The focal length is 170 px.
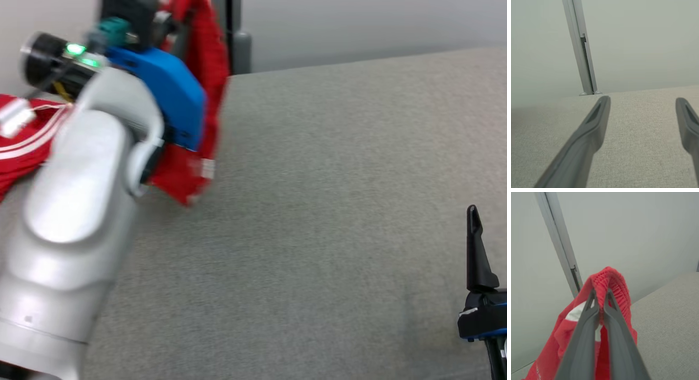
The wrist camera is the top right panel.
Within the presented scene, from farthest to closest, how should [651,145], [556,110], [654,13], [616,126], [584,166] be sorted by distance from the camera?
1. [654,13]
2. [556,110]
3. [616,126]
4. [651,145]
5. [584,166]

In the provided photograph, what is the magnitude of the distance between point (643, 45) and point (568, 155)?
2.180 ft

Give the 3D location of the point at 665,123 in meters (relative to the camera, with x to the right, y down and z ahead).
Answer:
(0.116, 0.056, 0.306)

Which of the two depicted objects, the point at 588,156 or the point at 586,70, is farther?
the point at 586,70

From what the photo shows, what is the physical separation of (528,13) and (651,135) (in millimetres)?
667

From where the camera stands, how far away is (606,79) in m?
0.774

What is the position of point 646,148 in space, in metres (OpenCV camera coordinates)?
(0.065, 0.088, 0.262)

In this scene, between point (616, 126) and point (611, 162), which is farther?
point (616, 126)

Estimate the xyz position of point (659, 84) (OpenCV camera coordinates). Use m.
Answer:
(0.246, -0.042, 0.734)

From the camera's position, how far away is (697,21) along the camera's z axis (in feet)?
1.925

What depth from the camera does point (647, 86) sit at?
2.451 ft

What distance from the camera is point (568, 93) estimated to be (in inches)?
32.43

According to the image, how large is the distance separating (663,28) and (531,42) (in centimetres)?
53.4

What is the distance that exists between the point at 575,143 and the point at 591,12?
66.9 cm

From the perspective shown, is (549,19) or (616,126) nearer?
(616,126)

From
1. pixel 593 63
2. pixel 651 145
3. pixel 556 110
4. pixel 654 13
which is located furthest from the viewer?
pixel 593 63

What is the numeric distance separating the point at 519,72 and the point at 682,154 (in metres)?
0.774

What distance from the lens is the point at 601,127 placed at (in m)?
0.088

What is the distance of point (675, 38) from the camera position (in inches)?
24.92

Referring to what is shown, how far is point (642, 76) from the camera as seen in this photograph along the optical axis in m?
0.733

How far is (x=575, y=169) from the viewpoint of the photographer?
0.067m

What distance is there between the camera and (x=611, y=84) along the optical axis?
0.779 meters

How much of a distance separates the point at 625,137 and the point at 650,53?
0.484 meters
